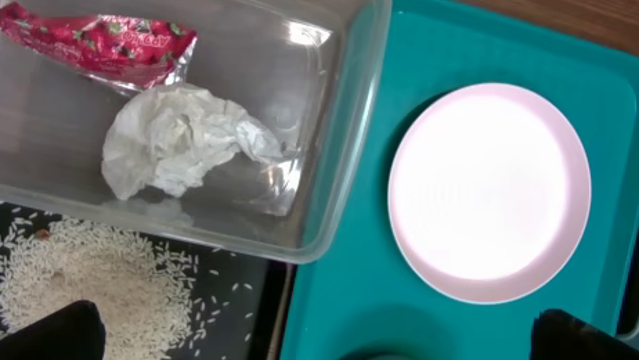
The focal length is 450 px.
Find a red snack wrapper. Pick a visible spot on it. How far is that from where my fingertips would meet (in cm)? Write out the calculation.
Where the fingertips would meet: pixel (316, 326), depth ≈ 9.5 cm
Red snack wrapper: pixel (129, 50), depth ≈ 32.6 cm
Forward = object depth − fingertip depth = 32.6 − 9.5 = 23.1 cm
Right of the fingertips ≈ -13.9 cm
Down from the fingertips ≈ -11.9 cm
Straight-line distance = √(forward² + right² + down²) = √(23.1² + (-13.9)² + (-11.9)²) = 29.5 cm
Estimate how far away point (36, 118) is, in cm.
33.8
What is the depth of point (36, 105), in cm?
33.8
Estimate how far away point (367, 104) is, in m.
0.275
